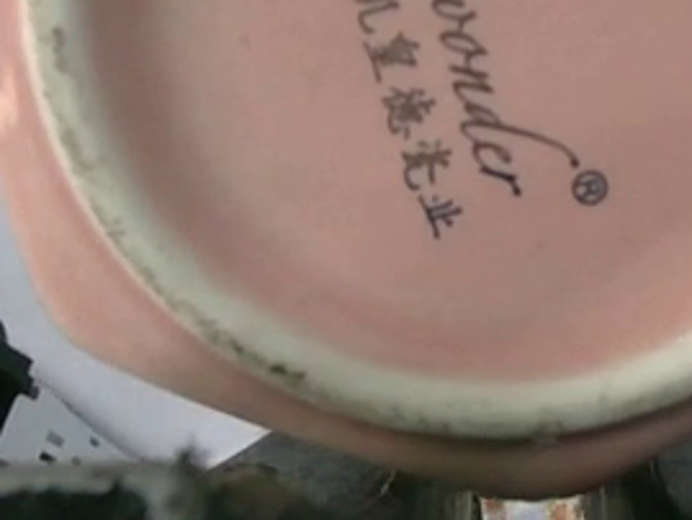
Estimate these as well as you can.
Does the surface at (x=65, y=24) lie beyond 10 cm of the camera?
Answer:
no
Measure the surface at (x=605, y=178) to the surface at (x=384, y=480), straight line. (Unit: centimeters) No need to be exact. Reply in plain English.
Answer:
Straight line: 3 cm.
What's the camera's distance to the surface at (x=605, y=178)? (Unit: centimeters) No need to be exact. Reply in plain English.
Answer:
Maybe 7 cm.
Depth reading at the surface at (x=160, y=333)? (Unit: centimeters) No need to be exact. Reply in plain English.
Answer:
Around 7 cm.
